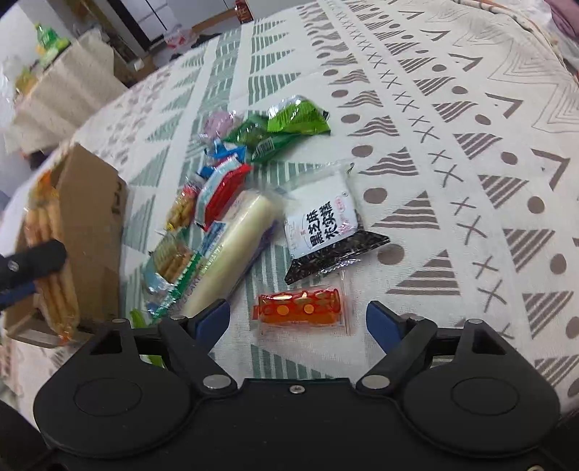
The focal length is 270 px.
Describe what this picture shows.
A black gripper is held over a patterned cloth where an orange-red item in a clear wrapper lies near other small wrapped packets, with a cardboard box to the left.
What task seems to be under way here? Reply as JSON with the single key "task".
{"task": "picking up small wrapped packets from a cloth-covered surface"}
What is the distance between the camera and the small red-orange dotted packet at pixel (302, 308)? Answer in metres. Reply in plain English.
From where the picture was taken, the small red-orange dotted packet at pixel (302, 308) is about 0.137 m away.
Please tell me the depth of the point at pixel (470, 145) as seen from the camera. Answer in metres. Reply in plain English.
The estimated depth of the point at pixel (470, 145) from the camera is 0.171 m.
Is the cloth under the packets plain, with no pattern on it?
No, the cloth is printed with stripes, dots and other dark shapes.
am i right that the point at pixel (219, 123) is further from camera than the pale roll at pixel (235, 250)
Answer yes or no.
Yes.
